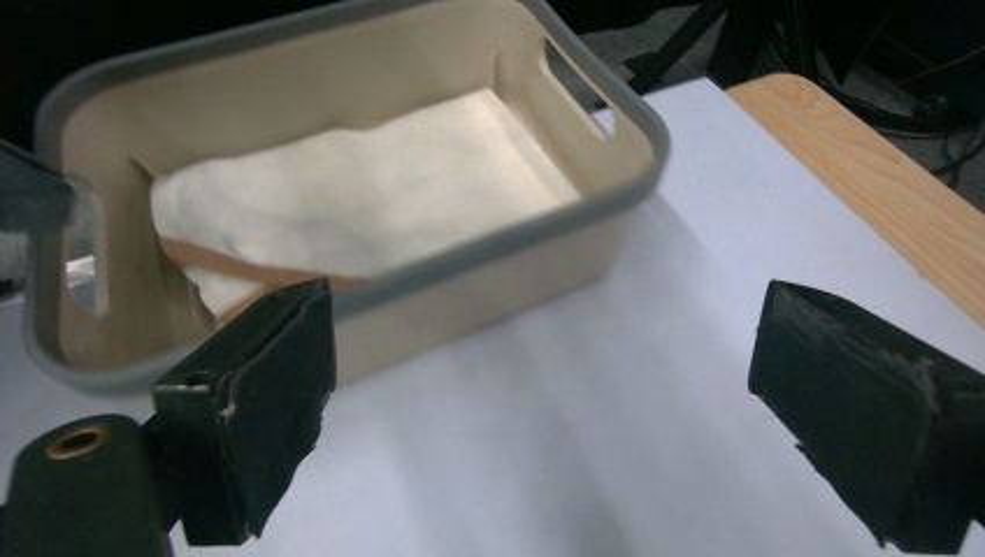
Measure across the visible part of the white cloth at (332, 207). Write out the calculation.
Real size ≈ 21.4 cm
Edge pixels: (193, 243), (544, 153)
Size in pixels = √((544 − 193)² + (243 − 153)²) = 362 px
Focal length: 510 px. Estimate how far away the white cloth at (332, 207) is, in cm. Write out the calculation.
Depth = focal length × real size ÷ size in pixels = 510 × 21.4 ÷ 362 = 30.1 cm
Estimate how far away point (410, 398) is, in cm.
25.3
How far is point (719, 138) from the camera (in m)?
0.353
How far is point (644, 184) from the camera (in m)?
0.216
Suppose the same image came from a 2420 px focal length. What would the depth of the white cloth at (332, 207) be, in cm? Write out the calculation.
Depth = focal length × real size ÷ size in pixels = 2420 × 21.4 ÷ 362 = 143.1 cm
